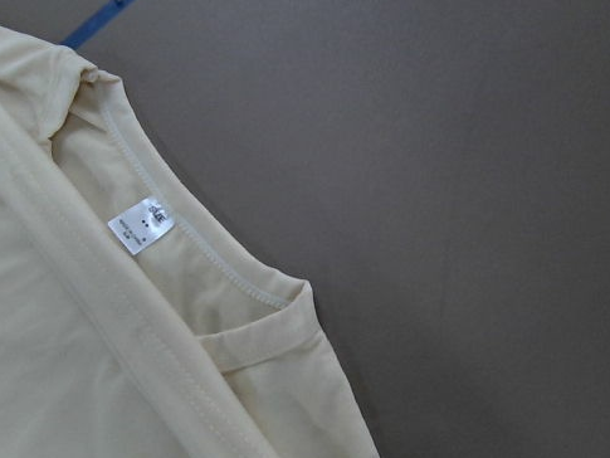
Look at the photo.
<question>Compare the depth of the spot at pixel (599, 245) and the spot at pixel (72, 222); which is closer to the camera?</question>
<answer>The spot at pixel (599, 245)</answer>
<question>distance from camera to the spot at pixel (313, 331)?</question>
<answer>Approximately 25.6 cm</answer>
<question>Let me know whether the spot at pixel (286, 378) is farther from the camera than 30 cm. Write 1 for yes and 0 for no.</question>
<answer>0</answer>
